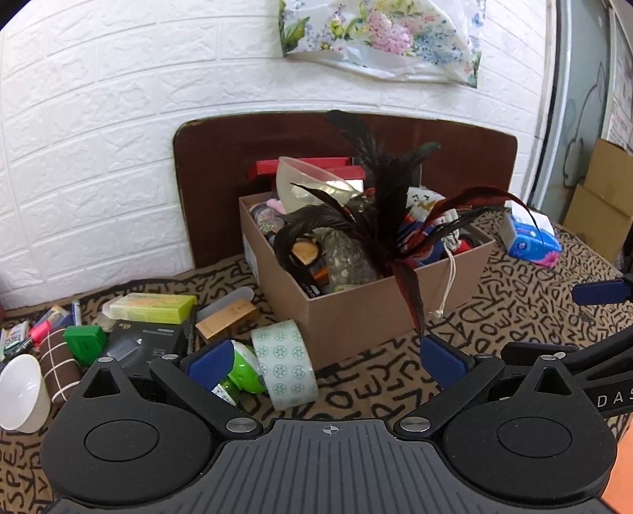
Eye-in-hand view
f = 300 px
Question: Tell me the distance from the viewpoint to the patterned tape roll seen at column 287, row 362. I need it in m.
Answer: The camera is 0.255 m from the patterned tape roll seen at column 287, row 362.

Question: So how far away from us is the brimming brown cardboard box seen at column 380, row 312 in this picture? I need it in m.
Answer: The depth is 0.324 m.

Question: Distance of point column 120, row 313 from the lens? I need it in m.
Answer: It's about 0.328 m away.

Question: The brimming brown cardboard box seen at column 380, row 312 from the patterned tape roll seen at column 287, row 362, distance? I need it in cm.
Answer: Around 12.2 cm, point to point.

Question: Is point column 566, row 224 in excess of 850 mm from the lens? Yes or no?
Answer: yes

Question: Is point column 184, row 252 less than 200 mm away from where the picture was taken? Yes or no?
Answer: no

